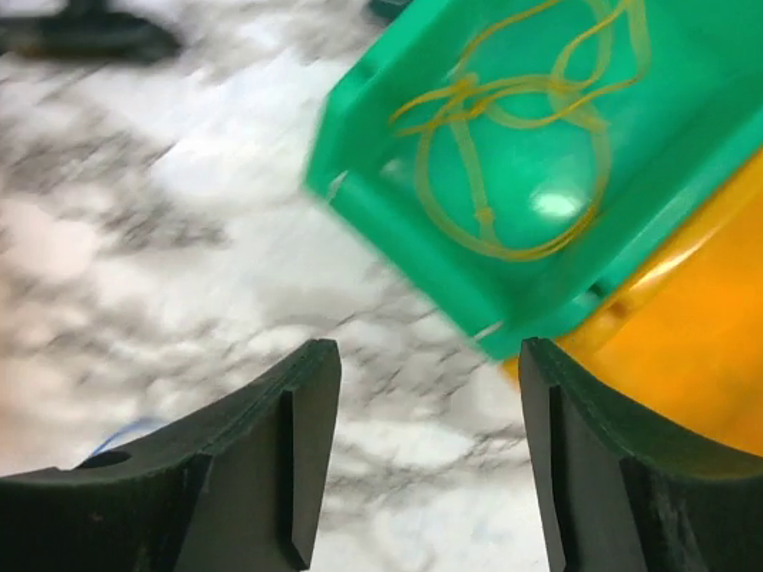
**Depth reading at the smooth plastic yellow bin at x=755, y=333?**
10.7 in

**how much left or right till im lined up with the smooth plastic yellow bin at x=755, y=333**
6.1 in right

